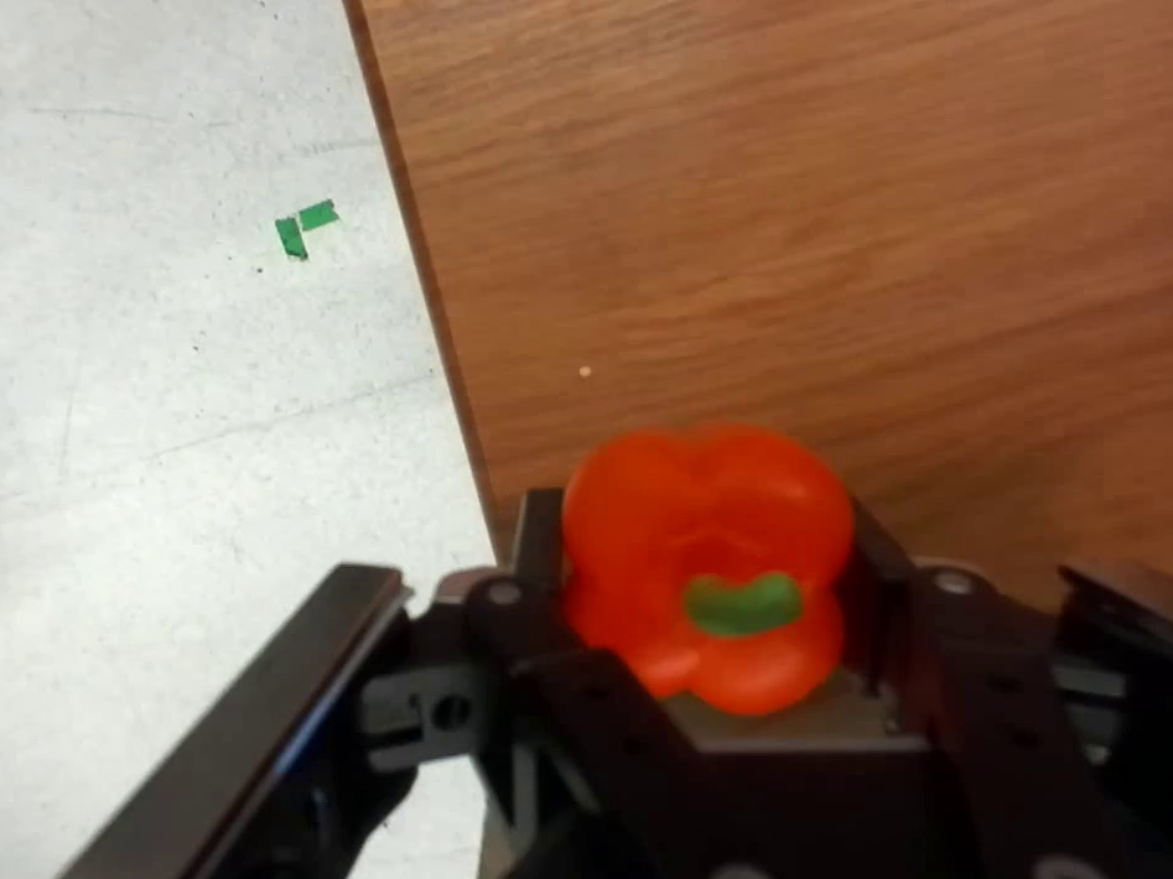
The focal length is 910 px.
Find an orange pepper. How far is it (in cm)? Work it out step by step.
Pixel: (707, 511)
Endpoints: (568, 552), (836, 579)
Span in the image = sqrt((836 - 568)^2 + (579 - 552)^2) = 269 px
Actual span ≈ 4.1 cm
Depth = focal length * actual span / span in the image = 910 * 4.1 / 269 = 13.9 cm
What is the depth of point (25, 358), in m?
1.087
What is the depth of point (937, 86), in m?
0.210
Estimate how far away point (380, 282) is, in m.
1.005
